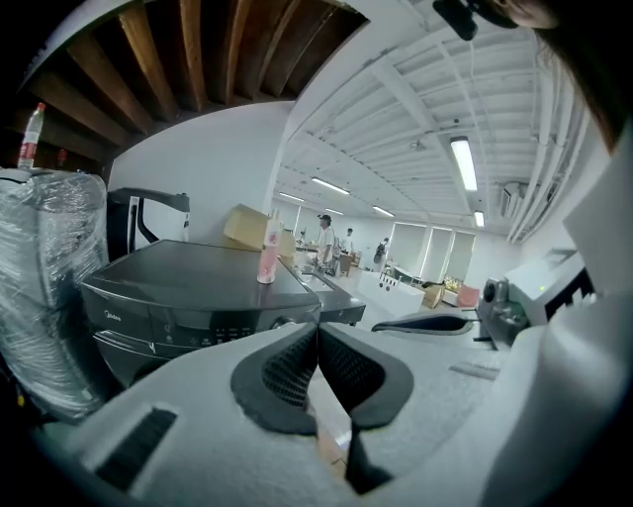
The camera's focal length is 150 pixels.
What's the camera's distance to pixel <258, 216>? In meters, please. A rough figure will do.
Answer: 1.2 meters from the camera.
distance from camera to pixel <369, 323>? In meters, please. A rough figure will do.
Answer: About 2.4 meters from the camera.
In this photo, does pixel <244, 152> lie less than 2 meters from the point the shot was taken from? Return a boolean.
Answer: True
